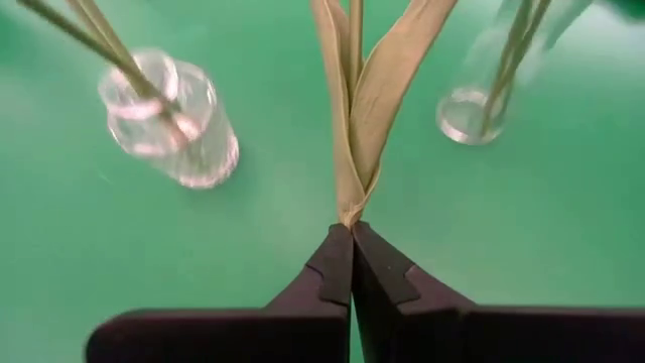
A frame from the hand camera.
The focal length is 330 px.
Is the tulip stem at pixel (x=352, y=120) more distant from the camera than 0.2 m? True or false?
False.
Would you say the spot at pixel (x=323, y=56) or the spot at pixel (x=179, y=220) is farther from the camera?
spot at pixel (x=323, y=56)
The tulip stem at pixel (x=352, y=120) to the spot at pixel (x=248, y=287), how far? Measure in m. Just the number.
0.174
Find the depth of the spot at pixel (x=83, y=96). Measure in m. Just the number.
0.315
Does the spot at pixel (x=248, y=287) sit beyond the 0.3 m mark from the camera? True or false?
False.
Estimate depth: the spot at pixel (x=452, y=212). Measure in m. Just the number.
0.248
